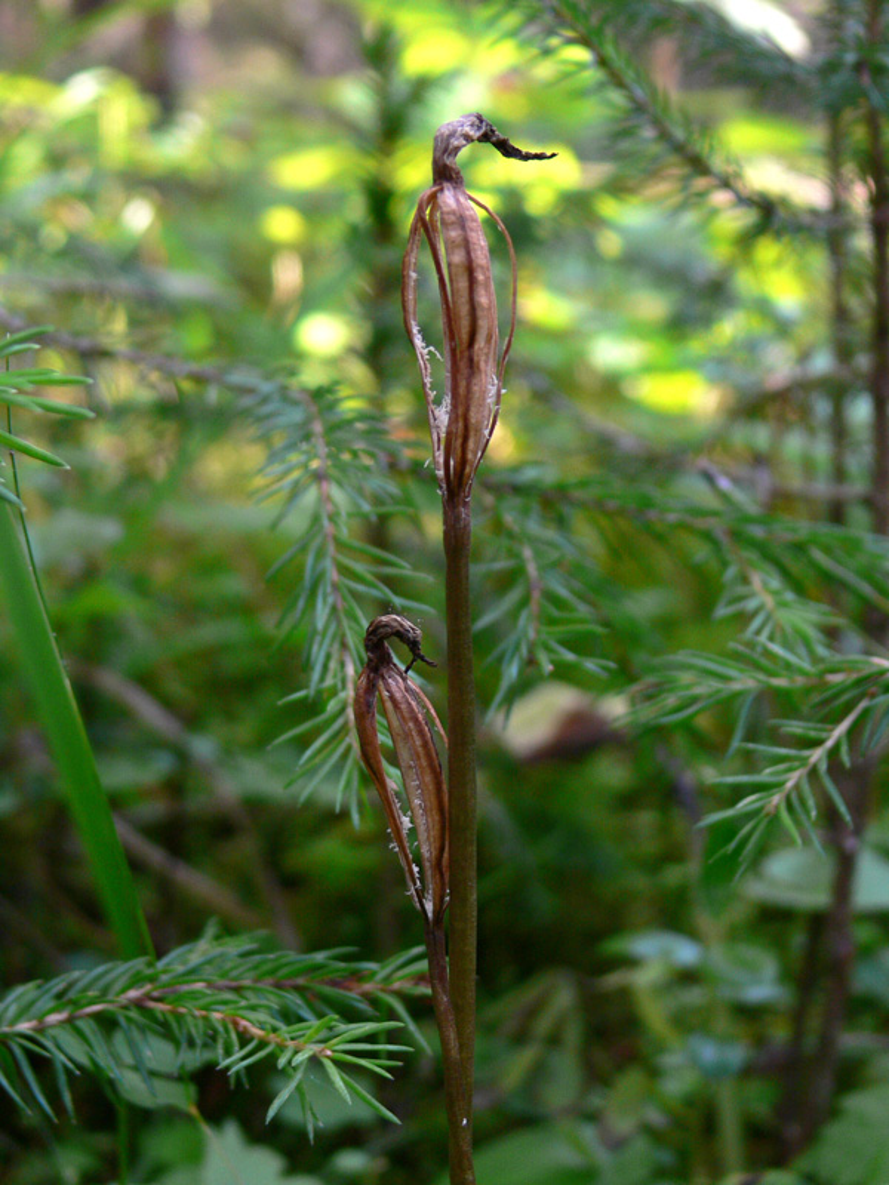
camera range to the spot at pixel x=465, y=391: 0.13 metres
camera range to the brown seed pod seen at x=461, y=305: 0.13 metres
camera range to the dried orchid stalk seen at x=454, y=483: 0.13 metres
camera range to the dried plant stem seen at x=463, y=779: 0.14 metres
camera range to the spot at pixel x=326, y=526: 0.19 metres
